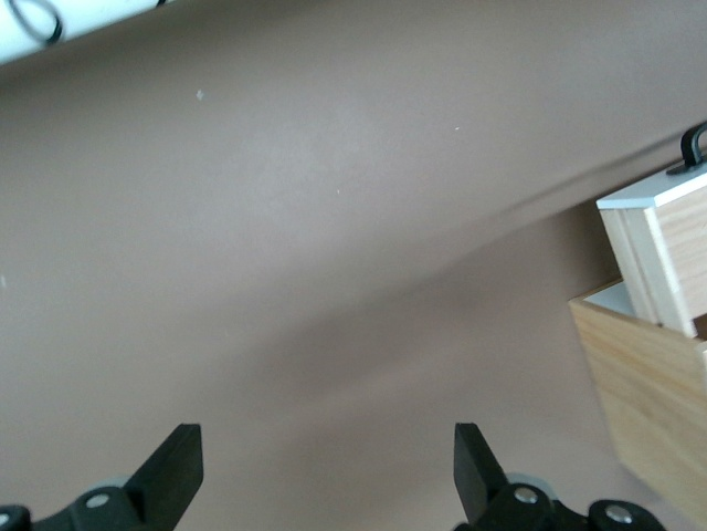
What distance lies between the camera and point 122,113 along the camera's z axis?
48.1 centimetres

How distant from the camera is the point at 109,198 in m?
0.493

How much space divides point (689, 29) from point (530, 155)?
0.805 ft

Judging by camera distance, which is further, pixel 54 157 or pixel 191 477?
pixel 54 157

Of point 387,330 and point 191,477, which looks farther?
point 387,330

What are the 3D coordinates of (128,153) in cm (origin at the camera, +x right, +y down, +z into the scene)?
(-26.2, -13.4, 48.8)

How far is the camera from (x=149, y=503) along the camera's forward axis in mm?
114

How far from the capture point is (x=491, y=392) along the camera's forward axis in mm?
570

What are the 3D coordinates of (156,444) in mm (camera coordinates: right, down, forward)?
(-255, 220, 539)

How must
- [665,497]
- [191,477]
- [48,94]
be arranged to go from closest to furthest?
[191,477] → [48,94] → [665,497]

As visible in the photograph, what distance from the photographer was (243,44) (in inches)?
18.97

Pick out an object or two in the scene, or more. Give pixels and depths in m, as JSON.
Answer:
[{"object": "drawer", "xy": [663, 237], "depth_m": 0.376}]

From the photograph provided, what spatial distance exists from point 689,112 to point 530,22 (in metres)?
0.237

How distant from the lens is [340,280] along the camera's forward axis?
1.742 ft

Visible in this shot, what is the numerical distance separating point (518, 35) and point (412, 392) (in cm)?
45.9

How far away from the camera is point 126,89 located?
47.8 centimetres

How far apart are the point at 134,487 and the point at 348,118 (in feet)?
1.504

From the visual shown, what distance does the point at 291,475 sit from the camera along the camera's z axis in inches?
22.10
